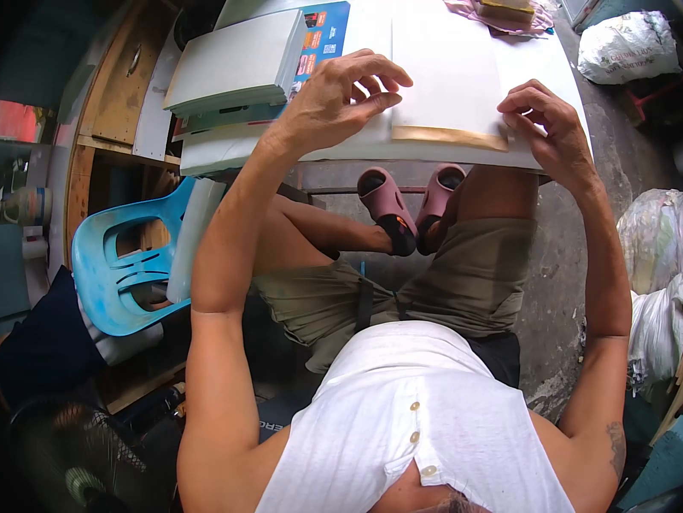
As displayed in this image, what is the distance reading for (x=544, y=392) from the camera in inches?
36.87

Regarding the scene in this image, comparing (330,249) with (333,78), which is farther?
(330,249)

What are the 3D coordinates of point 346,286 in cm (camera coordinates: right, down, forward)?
(1.0, 6.1, 53.2)

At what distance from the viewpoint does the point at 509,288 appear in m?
0.370

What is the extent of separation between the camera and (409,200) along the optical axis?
99.6 cm

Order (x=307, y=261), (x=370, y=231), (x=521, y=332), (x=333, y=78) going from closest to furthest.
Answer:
(x=333, y=78), (x=307, y=261), (x=370, y=231), (x=521, y=332)

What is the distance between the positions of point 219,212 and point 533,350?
52.89 inches

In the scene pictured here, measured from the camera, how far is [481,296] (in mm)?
391

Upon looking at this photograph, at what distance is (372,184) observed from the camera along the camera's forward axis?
0.732 metres

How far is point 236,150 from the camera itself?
311 mm

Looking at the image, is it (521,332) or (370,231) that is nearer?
(370,231)

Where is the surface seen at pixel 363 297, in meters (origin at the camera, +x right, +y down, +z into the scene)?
(0.041, 0.077, 0.482)

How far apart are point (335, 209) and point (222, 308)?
0.828 metres

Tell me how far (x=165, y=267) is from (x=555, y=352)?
1.690 metres

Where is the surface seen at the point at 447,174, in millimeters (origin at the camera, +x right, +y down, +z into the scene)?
(290, -224, 653)

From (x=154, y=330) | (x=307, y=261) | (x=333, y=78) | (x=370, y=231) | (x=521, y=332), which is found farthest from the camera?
(x=521, y=332)

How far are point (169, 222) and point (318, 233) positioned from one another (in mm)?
544

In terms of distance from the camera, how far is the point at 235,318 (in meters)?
0.312

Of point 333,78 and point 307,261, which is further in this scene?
point 307,261

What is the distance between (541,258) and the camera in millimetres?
889

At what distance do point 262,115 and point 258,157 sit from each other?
0.125 m

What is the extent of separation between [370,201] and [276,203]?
0.310 metres

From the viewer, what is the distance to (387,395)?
10.20 inches
